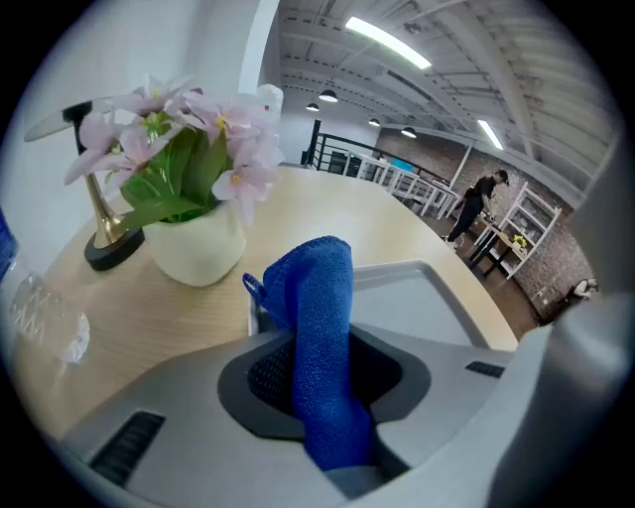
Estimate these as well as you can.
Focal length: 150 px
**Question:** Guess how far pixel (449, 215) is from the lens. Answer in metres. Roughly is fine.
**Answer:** 3.55 m, roughly.

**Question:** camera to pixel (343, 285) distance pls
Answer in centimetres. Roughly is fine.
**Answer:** Around 10 cm.

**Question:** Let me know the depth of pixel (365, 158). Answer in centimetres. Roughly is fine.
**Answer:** 234 cm from the camera.

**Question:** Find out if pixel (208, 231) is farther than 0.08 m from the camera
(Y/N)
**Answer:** Y

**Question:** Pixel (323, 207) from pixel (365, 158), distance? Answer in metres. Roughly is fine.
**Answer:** Best guess: 2.67 m.

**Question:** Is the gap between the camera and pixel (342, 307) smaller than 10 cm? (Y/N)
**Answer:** Y

